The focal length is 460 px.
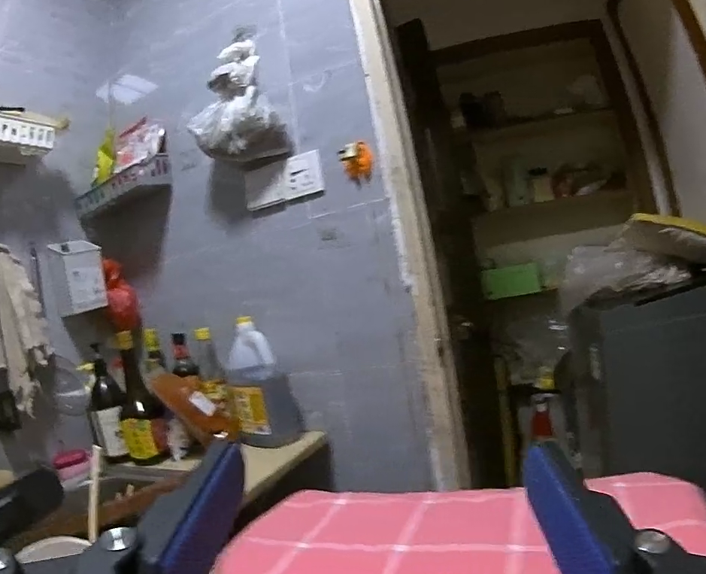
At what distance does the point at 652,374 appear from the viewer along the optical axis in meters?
0.96

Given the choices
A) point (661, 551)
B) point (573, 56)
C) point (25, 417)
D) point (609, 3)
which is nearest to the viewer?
point (661, 551)

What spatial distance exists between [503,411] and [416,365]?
1.05 metres

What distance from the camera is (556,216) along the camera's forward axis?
6.286 ft

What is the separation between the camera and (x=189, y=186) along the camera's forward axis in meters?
1.00

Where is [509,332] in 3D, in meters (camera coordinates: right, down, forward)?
(0.690, 0.194, 1.957)

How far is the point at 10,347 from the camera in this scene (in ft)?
2.41

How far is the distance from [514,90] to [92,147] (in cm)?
177.7

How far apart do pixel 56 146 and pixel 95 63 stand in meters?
0.32

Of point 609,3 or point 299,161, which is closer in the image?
point 299,161

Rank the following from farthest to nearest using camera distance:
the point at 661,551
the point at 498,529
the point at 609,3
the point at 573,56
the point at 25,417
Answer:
the point at 573,56 → the point at 609,3 → the point at 25,417 → the point at 498,529 → the point at 661,551

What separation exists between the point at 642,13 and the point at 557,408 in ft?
5.21

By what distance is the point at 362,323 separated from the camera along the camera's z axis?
85.8 centimetres

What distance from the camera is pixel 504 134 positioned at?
6.473 ft

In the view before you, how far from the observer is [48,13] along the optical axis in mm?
899

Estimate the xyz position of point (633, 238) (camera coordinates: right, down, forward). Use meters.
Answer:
(0.757, -0.145, 1.088)

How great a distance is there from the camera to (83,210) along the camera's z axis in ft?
3.26

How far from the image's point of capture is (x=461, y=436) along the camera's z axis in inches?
33.06

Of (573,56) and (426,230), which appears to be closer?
(426,230)

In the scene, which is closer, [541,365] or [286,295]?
[286,295]

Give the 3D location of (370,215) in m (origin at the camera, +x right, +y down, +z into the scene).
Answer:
(0.031, -0.132, 0.846)

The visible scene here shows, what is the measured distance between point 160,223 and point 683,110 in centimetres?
162.8

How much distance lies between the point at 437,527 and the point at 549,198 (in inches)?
70.91
